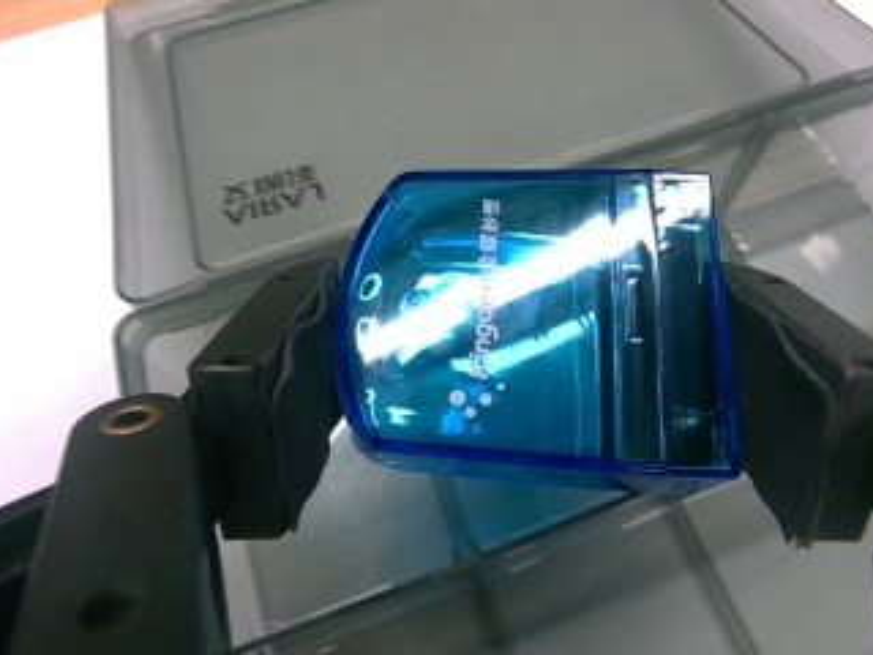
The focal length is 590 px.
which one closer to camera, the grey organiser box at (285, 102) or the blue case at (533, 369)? The blue case is nearer.
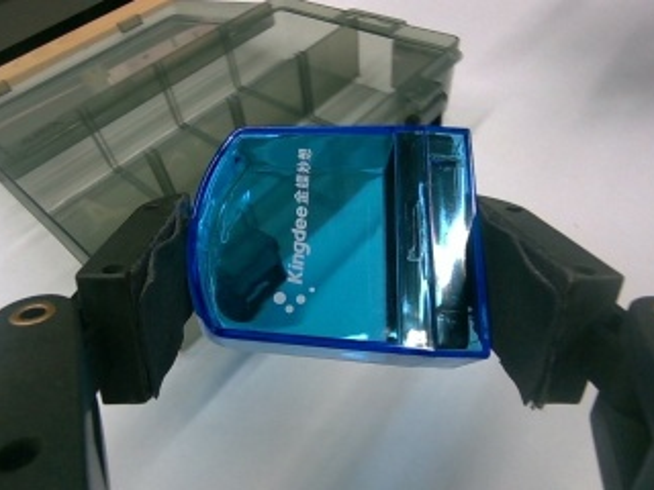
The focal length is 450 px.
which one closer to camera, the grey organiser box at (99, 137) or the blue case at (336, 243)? The blue case is nearer.
